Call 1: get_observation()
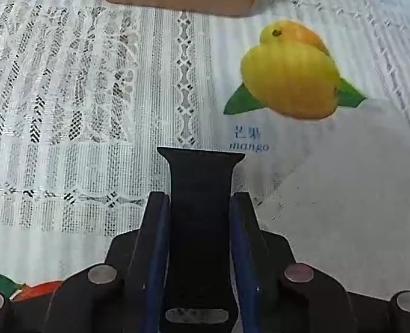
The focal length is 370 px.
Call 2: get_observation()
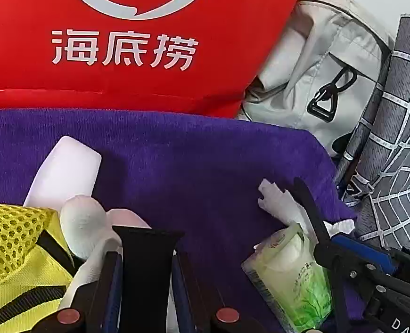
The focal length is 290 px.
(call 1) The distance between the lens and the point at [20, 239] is 120 millimeters.
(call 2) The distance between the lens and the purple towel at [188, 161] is 243 millimeters.
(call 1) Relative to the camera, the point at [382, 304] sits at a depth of 75 millimeters.
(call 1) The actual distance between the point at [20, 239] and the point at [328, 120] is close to 141 millimeters.
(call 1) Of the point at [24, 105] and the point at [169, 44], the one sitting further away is the point at [169, 44].
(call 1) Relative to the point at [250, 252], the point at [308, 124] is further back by 73 millimeters.
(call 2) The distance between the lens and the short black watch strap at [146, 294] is 110 millimeters.
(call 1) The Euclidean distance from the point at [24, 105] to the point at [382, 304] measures 142 millimeters.
